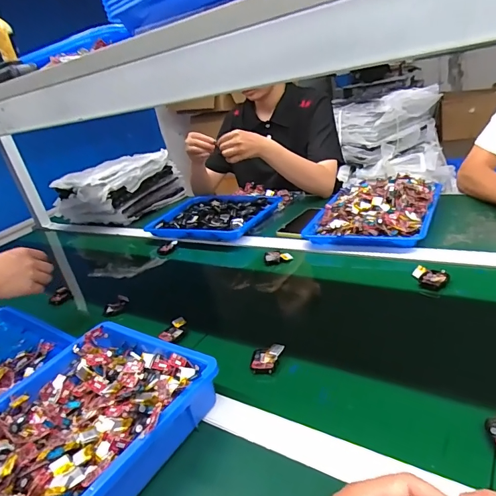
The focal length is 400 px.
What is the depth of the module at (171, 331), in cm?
67.9
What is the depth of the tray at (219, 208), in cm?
110.6
